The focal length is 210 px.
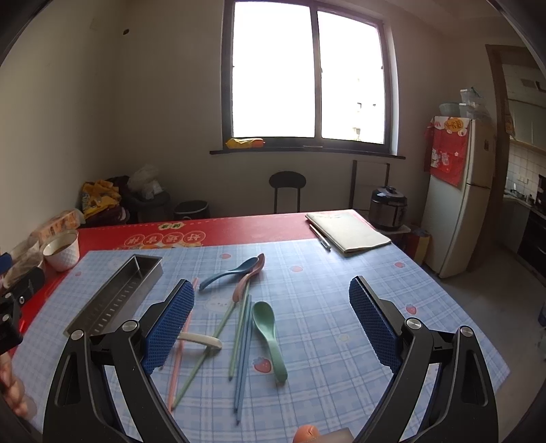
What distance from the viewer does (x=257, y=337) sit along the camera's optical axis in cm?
30.2

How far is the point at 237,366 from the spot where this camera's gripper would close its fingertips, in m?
0.207

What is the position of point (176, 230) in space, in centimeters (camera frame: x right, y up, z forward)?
(-31.4, -1.4, 66.6)

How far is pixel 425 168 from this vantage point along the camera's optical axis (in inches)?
58.01

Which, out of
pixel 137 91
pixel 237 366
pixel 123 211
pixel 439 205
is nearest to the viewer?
pixel 237 366

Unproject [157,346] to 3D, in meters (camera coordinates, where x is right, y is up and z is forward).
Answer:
(-0.045, -0.049, 0.067)

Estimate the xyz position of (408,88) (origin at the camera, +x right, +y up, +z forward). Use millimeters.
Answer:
(1187, 1182, 1210)

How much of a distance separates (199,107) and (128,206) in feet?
2.542

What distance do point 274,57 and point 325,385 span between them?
69.78 inches

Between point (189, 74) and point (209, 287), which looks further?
point (189, 74)

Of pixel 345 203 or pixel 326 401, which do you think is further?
pixel 345 203

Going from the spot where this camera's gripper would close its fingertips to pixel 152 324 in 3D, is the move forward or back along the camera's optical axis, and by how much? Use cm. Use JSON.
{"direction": "back", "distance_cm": 6.0}

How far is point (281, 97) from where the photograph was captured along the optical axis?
1346mm

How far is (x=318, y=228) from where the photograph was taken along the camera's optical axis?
64.0cm

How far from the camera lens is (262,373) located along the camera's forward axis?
0.241 metres

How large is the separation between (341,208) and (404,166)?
0.718 meters

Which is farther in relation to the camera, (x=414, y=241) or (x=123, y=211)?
(x=414, y=241)

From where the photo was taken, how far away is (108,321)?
0.290m

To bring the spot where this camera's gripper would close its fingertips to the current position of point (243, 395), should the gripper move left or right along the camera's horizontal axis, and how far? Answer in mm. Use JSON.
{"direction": "left", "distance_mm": 35}

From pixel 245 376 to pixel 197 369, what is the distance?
0.071 m

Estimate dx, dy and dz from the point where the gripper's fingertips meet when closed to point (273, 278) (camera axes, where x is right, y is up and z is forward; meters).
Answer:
(0.008, -0.074, 0.314)

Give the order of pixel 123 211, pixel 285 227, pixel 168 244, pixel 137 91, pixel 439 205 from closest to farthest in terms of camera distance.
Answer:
pixel 168 244 < pixel 285 227 < pixel 123 211 < pixel 137 91 < pixel 439 205

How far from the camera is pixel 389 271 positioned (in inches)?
17.30

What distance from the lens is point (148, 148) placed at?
3.983ft

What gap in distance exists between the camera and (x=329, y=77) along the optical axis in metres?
1.309

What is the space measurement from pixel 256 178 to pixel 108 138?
1151 millimetres

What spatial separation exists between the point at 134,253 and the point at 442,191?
6.575ft
